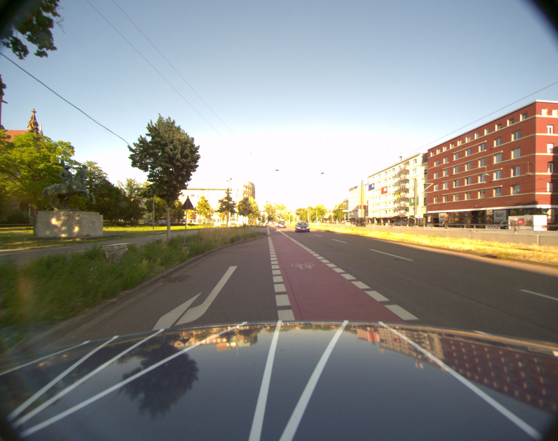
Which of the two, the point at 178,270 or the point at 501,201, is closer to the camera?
the point at 178,270

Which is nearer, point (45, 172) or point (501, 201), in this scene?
point (45, 172)

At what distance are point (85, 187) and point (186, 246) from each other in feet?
32.4

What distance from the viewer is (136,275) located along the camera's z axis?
4.62 m

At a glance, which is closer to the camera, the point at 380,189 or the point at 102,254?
the point at 102,254

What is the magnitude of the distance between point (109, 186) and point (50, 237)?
148 ft

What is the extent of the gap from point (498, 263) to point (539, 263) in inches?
34.8

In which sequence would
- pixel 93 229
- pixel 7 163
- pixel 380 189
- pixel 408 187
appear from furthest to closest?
pixel 380 189 → pixel 408 187 → pixel 7 163 → pixel 93 229

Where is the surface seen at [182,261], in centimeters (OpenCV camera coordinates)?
(-377, 151, 755)

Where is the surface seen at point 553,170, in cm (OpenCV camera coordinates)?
(4369, -831, 3135)

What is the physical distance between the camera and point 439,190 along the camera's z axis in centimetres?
4827

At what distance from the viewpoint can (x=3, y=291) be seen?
358 cm

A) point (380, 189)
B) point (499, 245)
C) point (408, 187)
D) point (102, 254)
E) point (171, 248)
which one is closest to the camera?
point (102, 254)

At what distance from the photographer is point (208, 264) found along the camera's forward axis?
7.90m

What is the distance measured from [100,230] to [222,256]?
1145cm

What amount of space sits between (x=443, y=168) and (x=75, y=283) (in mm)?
63025

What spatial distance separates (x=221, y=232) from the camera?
58.8 feet

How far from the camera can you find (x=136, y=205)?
190 ft

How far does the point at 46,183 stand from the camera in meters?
32.7

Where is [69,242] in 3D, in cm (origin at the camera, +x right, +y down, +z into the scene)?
(-1240, 118, 1153)

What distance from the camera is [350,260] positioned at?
26.6ft

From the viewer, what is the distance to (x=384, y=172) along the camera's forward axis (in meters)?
71.7

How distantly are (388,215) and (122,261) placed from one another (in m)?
76.3
